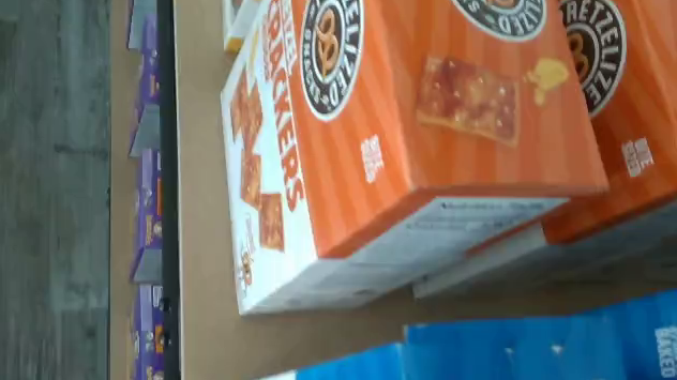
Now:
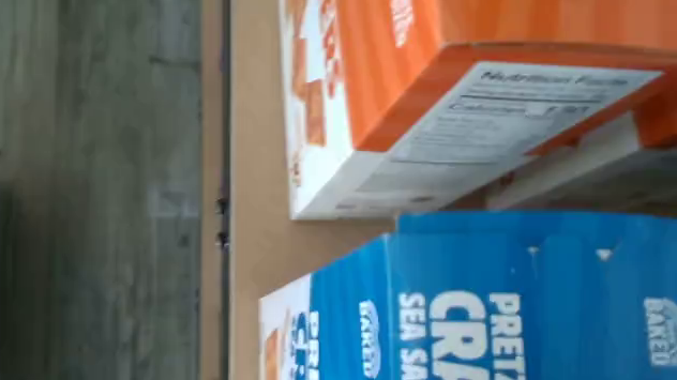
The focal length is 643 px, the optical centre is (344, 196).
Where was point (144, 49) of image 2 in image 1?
[48, 138]
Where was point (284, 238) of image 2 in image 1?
[234, 333]
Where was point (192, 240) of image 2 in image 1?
[99, 331]
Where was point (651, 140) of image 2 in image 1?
[556, 240]
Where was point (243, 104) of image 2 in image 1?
[191, 208]
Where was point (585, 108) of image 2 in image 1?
[509, 223]
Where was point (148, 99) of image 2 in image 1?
[53, 188]
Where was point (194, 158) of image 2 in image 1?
[102, 247]
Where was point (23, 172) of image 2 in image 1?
out of view
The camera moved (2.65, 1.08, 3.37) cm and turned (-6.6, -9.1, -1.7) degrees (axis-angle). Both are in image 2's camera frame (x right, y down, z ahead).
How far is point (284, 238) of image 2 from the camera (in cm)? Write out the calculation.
Match in image 1: (234, 333)
Lens distortion: small
Corrected for the turn = (234, 333) rotated by (6.6, 9.1, 1.7) degrees = (335, 254)
Disparity in x = 335 - 284 = 51 px
Pixels from centre = 335 - 344 = -9 px
Depth = (focal length * move right - pixels from centre * move ahead) / disparity = (643 * 2.65 - (-9) * 3.37) / 51 = (1703.95 - (-30.33)) / 51 = 1734.28 / 51 = 34.0 cm
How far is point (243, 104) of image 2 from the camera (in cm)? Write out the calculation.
Match in image 1: (191, 208)
Lens distortion: small
Corrected for the turn = (191, 208) rotated by (6.6, 9.1, 1.7) degrees = (296, 131)
Disparity in x = 296 - 243 = 53 px
Pixels from centre = 296 - 344 = -48 px
Depth = (focal length * move right - pixels from centre * move ahead) / disparity = (643 * 2.65 - (-48) * 3.37) / 53 = (1703.95 - (-161.76)) / 53 = 1865.71 / 53 = 35.2 cm
